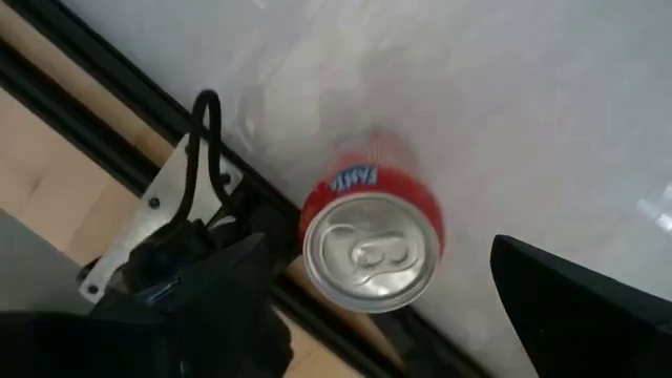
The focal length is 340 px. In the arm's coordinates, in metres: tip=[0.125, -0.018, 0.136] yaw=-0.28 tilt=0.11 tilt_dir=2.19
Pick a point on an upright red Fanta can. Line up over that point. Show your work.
Upright red Fanta can: pixel (373, 247)
Going straight down, the gripper lands at: (370, 217)
Offset right in the image: about 0.002 m
Offset up in the image: about -0.013 m
Image right, in the arm's axes = (cos(yaw), sin(yaw)) = (cos(-0.28), sin(-0.28)) = (0.961, -0.276)
Image up, in the arm's axes = (-sin(yaw), cos(yaw)) = (0.276, 0.961)
Move = offset right * image right + offset up * image up = 0.002 * (0.961, -0.276) + (-0.013) * (0.276, 0.961) = (-0.002, -0.013) m
New position = tip + move = (0.125, -0.018) + (-0.002, -0.013) = (0.123, -0.031) m
Length of the move = sqrt((-0.002)^2 + (-0.013)^2) = 0.013 m
Lined up already (within 0.02 m)? 0.013 < 0.02, so yes
